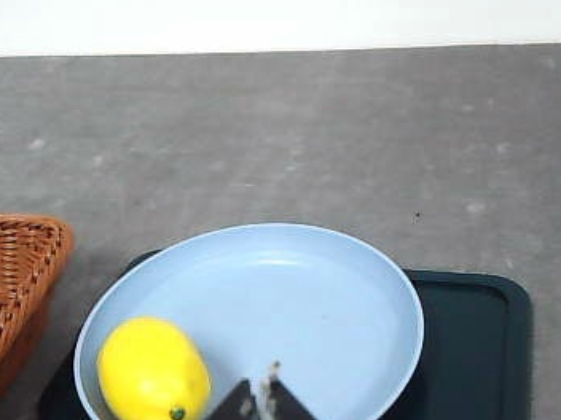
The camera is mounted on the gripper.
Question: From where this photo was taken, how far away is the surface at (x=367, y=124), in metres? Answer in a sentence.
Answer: The z-distance from the camera to the surface at (x=367, y=124) is 0.635 meters.

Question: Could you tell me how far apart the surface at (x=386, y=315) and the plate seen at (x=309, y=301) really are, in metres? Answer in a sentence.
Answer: Between the surface at (x=386, y=315) and the plate seen at (x=309, y=301), the distance is 0.050 meters.

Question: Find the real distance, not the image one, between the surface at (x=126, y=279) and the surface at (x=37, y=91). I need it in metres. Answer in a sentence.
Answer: The vector from the surface at (x=126, y=279) to the surface at (x=37, y=91) has a length of 0.404 meters.

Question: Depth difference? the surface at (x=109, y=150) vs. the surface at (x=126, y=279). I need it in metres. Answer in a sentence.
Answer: Relative to the surface at (x=126, y=279), the surface at (x=109, y=150) is further back by 0.206 meters.

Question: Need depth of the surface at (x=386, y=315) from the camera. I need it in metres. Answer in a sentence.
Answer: The depth of the surface at (x=386, y=315) is 0.415 meters.

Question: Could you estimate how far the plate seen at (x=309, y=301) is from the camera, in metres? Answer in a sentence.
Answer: The scene depth at the plate seen at (x=309, y=301) is 0.440 meters.

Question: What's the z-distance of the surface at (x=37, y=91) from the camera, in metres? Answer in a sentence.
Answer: Along the camera's viewing axis, the surface at (x=37, y=91) is 0.776 meters out.

